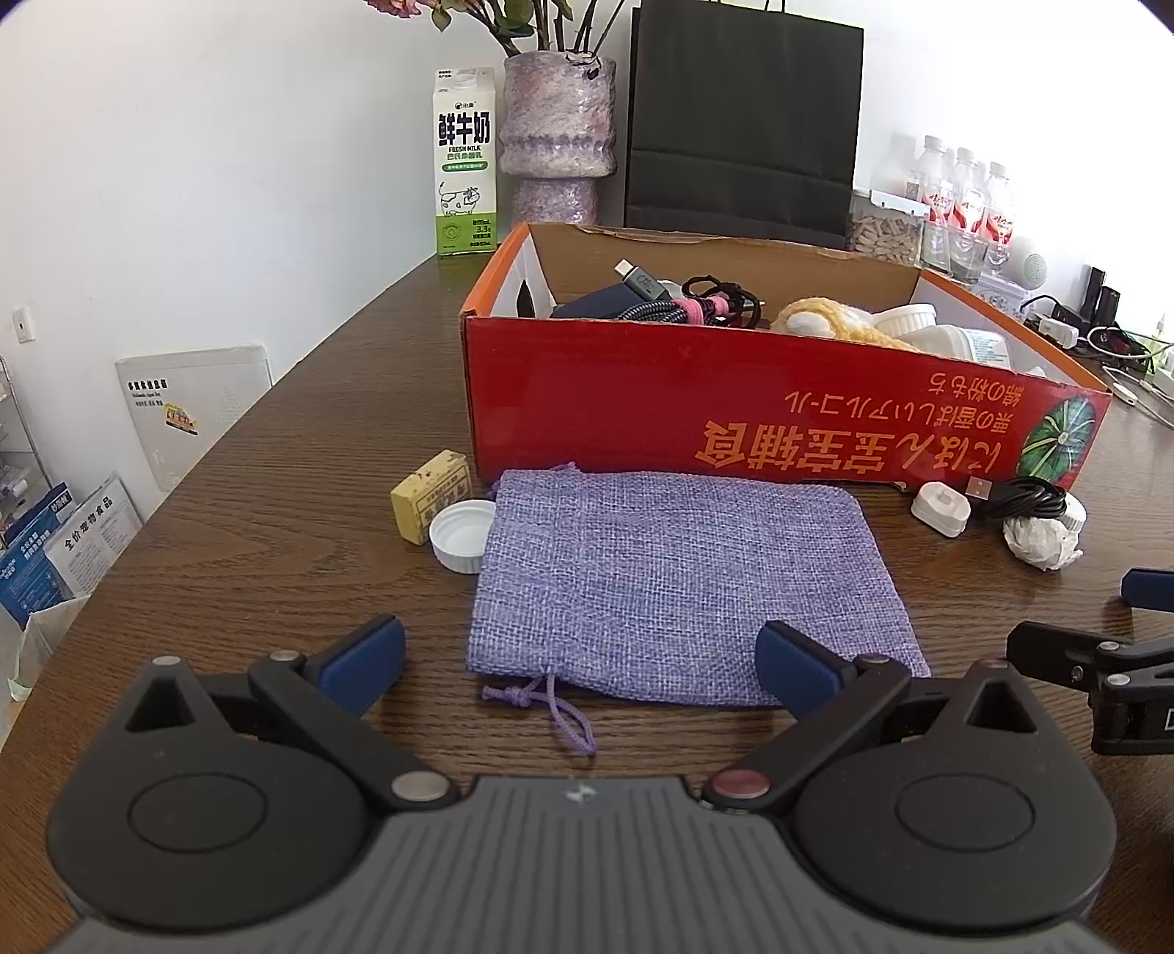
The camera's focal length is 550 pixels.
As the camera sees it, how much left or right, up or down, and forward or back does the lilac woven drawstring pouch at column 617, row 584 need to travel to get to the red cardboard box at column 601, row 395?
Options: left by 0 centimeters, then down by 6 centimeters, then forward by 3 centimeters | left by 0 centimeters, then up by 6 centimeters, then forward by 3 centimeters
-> left by 0 centimeters, then up by 6 centimeters, then forward by 3 centimeters
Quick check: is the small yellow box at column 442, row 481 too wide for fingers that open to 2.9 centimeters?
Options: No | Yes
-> No
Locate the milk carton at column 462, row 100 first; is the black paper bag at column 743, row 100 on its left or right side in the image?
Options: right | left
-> right
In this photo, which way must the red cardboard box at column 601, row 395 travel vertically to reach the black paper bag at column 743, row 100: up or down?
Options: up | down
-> up
